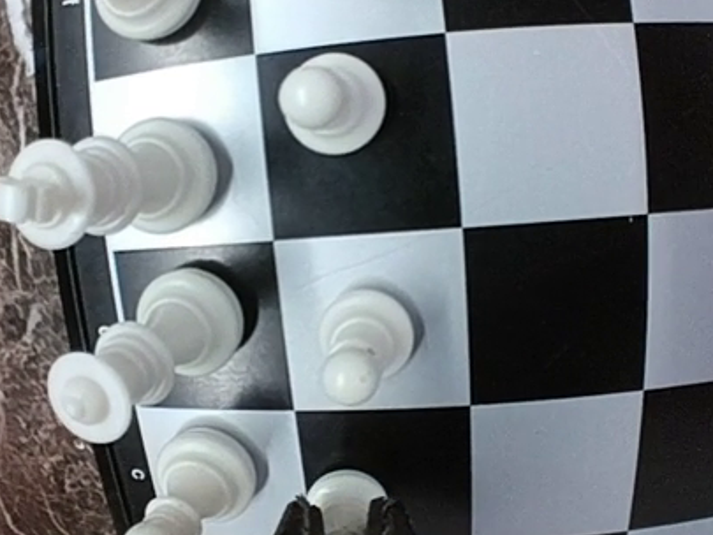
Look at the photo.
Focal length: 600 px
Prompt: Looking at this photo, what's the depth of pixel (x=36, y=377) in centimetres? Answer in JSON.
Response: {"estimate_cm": 13.5}

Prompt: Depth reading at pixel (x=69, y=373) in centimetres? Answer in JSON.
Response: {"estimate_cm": 6.9}

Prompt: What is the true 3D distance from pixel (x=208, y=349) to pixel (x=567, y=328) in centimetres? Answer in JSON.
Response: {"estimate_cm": 6.0}

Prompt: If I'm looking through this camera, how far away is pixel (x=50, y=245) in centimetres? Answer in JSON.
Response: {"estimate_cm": 6.5}

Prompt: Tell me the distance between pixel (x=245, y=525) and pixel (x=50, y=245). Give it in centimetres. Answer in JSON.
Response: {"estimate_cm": 7.6}

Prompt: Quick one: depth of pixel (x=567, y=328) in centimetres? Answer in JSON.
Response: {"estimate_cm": 9.8}

